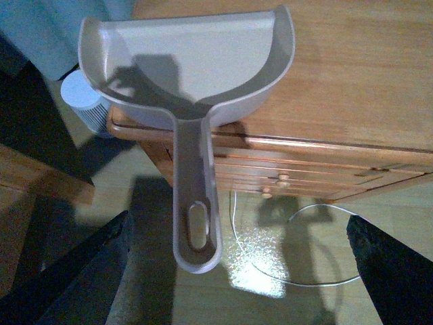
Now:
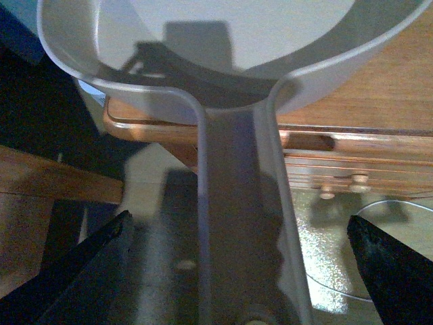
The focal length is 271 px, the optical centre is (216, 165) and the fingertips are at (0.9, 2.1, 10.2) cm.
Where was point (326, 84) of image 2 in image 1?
[238, 111]
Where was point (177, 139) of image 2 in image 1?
[156, 139]
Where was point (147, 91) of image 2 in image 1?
[144, 108]
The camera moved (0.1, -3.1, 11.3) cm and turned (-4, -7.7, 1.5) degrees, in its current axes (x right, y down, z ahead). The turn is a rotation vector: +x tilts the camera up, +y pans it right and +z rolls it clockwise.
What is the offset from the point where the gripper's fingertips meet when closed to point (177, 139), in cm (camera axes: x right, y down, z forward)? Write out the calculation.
In image 1: (156, 139)
Lens distortion: small, but there's too little parallax to triangulate reliably
Depth by eye ≈ 18.5 cm
Right of the camera = (x - centre x) * depth / focal length = (177 - 216) * 18.5 / 271 = -2.7 cm
Down from the camera = (y - centre y) * depth / focal length = (139 - 165) * 18.5 / 271 = -1.8 cm
From the fingertips = (right, down, depth) - fingertips = (-2.7, -1.8, 18.5) - (0.9, 2.1, 10.2) = (-3.6, -3.9, 8.3) cm
Would closing now pinch that exact spot? no
